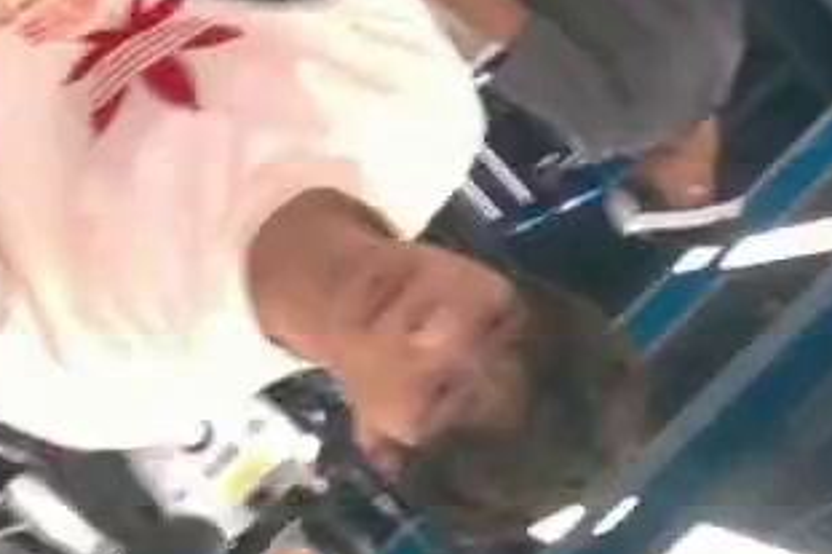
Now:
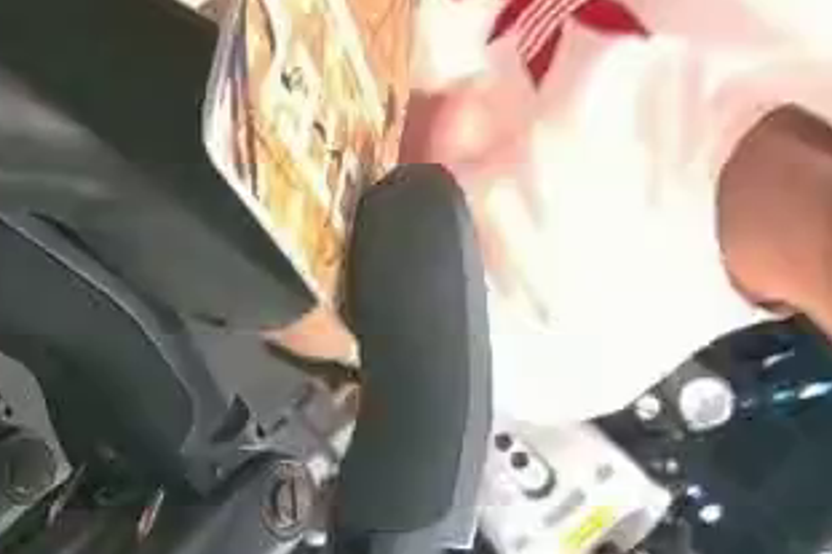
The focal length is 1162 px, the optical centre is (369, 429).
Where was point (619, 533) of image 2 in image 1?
[272, 481]
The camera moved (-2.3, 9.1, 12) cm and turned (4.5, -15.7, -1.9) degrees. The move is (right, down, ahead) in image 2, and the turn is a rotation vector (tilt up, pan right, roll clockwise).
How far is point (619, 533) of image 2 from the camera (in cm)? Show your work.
Match in image 1: (272, 481)
Lens distortion: small
Without the rotation = (272, 481) rotated by (-4.5, 15.7, 1.9) degrees = (591, 577)
Disparity in y = 577 - 533 = 44 px
Pixels from centre = 577 - 429 = 148 px
Depth = (focal length × move down - pixels from centre × move ahead) / disparity = (1162 × 9.1 - 148 × 12) / 44 = (10574.2 - 1776) / 44 = 8798.2 / 44 = 200.0 cm
